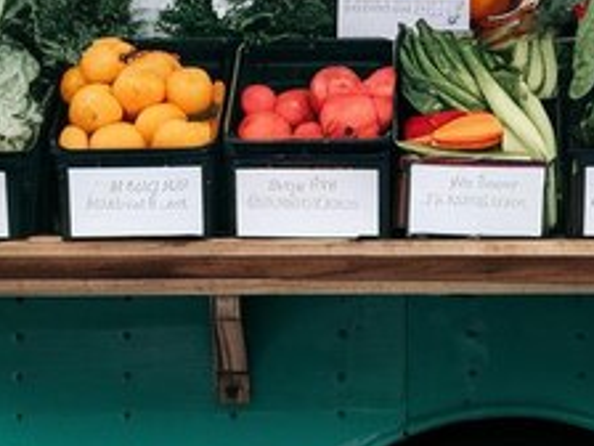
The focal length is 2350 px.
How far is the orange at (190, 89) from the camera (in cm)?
441.2
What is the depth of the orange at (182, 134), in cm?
429.3
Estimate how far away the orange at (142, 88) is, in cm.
438.7
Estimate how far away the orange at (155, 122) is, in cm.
434.0
